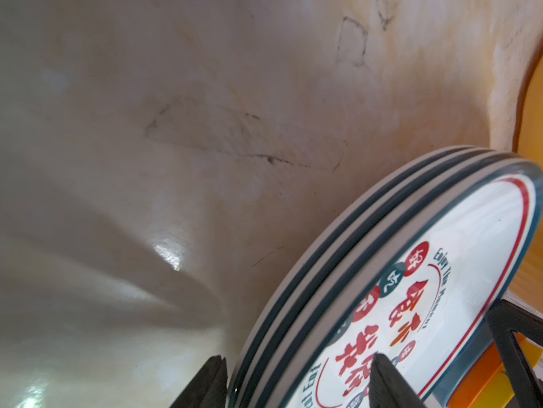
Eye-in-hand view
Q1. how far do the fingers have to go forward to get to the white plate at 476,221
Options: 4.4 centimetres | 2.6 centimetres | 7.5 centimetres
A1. 4.4 centimetres

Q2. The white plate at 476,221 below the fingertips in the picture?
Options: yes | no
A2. no

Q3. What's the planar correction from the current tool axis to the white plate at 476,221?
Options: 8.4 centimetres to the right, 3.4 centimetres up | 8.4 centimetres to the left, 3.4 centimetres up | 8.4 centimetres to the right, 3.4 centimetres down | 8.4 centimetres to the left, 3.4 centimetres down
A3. 8.4 centimetres to the right, 3.4 centimetres up

